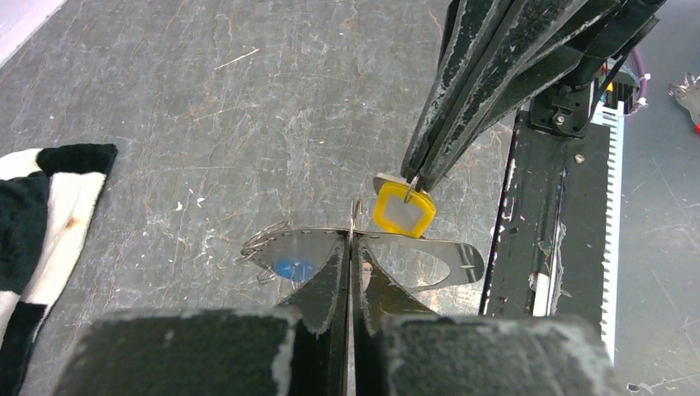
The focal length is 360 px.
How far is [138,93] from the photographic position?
47.9 cm

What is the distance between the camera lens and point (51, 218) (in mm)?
387

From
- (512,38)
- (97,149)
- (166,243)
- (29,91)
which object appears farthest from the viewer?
(29,91)

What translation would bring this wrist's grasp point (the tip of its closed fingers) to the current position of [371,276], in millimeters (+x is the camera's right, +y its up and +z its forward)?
(6, -3, -49)

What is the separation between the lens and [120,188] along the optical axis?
42.0cm

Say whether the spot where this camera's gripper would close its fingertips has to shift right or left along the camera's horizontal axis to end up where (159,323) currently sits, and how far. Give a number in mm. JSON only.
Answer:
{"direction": "left", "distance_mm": 16}

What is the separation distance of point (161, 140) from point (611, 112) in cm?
58.1

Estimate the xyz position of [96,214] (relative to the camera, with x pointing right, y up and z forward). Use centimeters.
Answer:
(-29.9, -1.7, 40.7)

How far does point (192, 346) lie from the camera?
1.23 inches

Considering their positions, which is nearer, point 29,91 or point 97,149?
point 97,149

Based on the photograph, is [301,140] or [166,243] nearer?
[166,243]

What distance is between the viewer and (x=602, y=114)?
461 mm

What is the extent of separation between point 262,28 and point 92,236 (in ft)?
1.182

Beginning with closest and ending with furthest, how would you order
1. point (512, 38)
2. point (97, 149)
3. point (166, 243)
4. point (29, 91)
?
point (512, 38), point (166, 243), point (97, 149), point (29, 91)

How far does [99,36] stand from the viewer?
52.4 cm

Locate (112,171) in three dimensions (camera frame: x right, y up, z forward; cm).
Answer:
(-29.5, 3.4, 43.0)

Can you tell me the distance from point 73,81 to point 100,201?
8.08 inches

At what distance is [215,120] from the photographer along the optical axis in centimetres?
46.0

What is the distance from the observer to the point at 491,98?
91 millimetres

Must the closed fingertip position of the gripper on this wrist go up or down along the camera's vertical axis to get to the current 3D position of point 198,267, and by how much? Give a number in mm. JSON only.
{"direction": "down", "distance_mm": 55}

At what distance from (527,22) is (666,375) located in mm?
412

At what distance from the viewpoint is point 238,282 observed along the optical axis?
0.374m

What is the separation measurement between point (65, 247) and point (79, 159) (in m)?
0.108

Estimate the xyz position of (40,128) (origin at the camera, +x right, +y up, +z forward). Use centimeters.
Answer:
(-40.6, 9.1, 45.5)

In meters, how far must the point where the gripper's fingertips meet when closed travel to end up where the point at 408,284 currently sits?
0.242

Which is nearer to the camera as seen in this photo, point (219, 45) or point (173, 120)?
point (173, 120)

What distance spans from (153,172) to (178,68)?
0.166m
